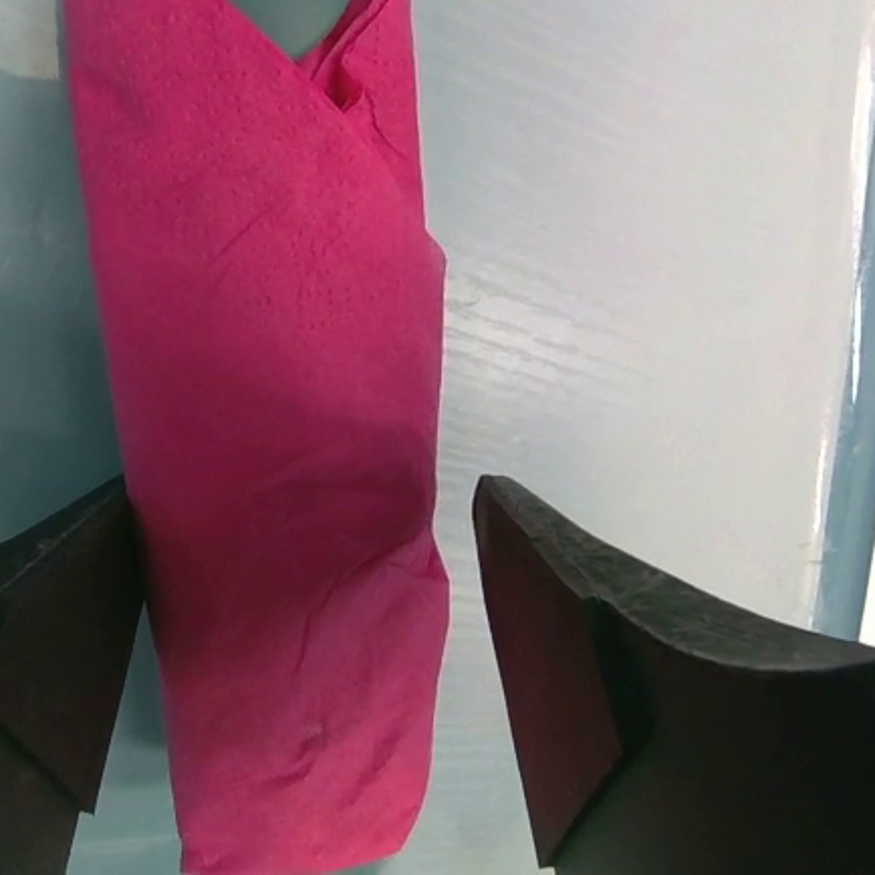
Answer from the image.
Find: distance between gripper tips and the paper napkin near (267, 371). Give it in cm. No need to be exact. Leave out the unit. 4
